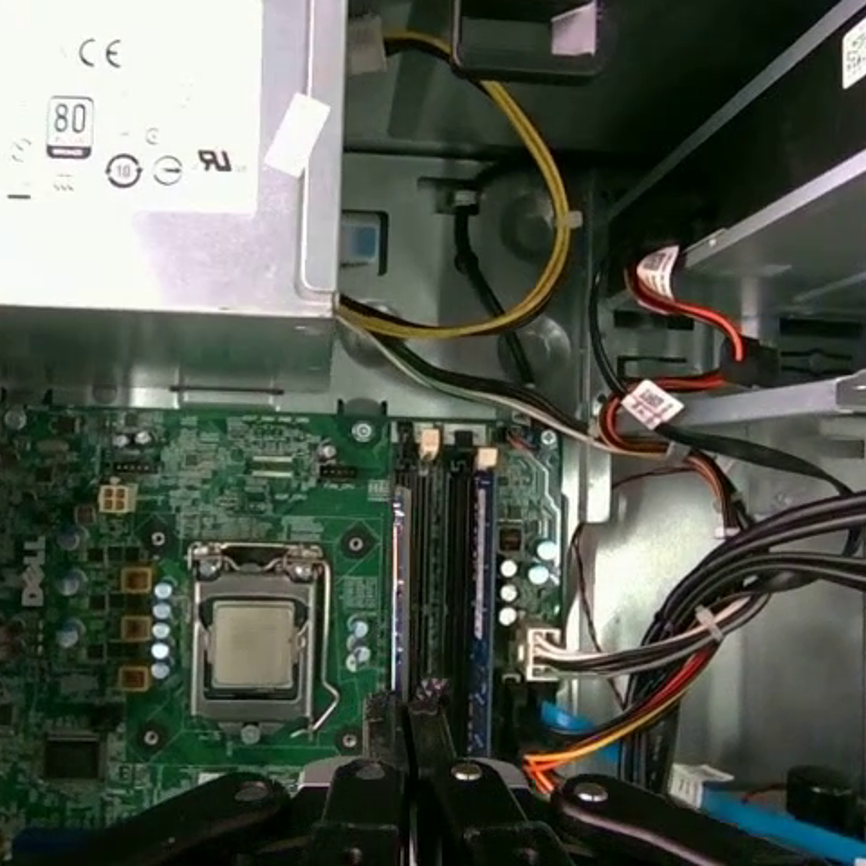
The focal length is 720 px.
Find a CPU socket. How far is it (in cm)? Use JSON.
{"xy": [257, 590], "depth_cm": 26.8}
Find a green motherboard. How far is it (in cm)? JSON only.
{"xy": [184, 581], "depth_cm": 27.1}
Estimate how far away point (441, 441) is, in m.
0.273
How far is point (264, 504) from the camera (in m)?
0.275
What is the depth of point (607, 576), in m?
0.296
